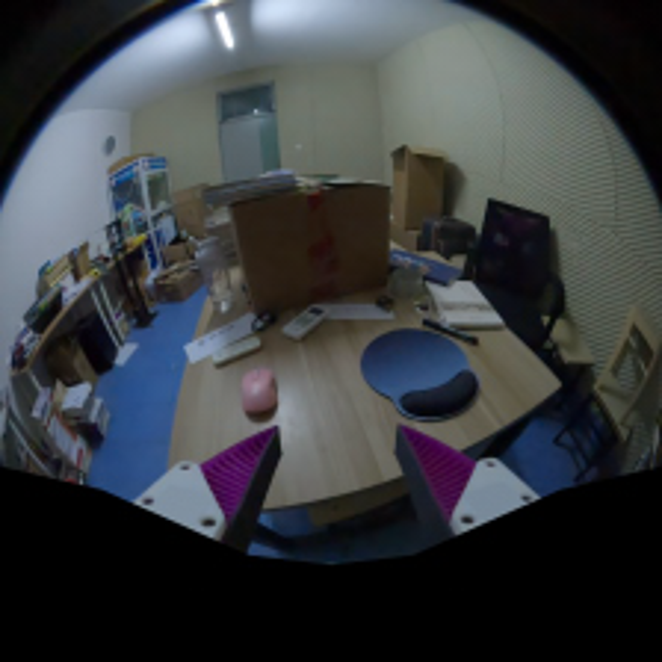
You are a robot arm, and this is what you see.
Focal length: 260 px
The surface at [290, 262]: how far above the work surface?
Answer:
132mm
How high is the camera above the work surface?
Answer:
364mm
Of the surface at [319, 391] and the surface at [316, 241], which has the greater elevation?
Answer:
The surface at [316, 241]
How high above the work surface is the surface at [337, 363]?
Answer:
0mm
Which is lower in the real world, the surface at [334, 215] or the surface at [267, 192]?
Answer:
The surface at [334, 215]
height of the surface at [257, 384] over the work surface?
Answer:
32mm
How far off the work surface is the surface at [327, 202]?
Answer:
271mm
